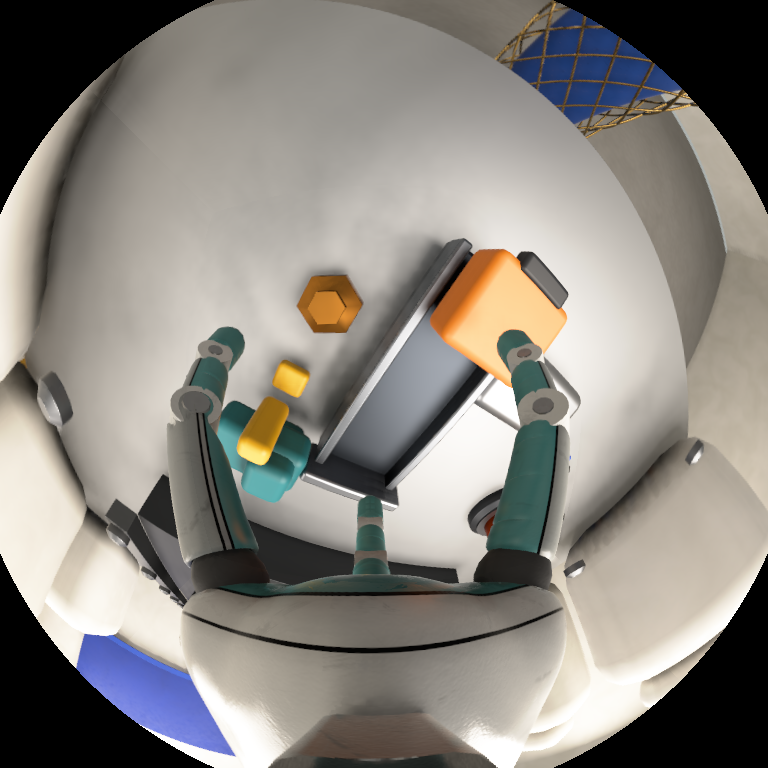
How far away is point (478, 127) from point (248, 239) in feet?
0.932

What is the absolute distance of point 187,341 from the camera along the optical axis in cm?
25.9

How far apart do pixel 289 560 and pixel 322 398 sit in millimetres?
394

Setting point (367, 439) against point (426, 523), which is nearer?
point (367, 439)

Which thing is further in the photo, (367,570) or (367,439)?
(367,439)

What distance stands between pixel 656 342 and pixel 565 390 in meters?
0.325

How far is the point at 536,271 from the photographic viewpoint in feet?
0.453

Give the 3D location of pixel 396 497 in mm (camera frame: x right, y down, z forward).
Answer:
(16, 146, 302)

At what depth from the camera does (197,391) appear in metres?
0.066

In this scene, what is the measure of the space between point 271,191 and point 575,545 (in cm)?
119.5

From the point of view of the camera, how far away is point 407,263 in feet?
0.784

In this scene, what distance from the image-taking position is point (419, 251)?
0.233m

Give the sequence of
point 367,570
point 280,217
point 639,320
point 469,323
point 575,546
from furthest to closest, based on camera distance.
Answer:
point 575,546 > point 639,320 > point 280,217 > point 469,323 > point 367,570

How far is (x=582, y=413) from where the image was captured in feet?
1.150

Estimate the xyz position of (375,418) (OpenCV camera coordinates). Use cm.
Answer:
(-1.0, 3.9, 28.1)

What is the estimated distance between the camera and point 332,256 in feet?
0.760

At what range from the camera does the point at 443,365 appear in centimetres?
25.5

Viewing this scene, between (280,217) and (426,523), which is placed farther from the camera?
(426,523)

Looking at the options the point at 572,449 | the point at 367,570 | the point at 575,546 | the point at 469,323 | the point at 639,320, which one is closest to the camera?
the point at 367,570

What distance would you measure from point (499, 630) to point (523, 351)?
9.9 centimetres

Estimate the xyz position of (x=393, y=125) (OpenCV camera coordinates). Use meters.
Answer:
(0.010, -0.266, 0.163)

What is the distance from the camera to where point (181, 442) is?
0.166 ft

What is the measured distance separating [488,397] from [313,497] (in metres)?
0.332
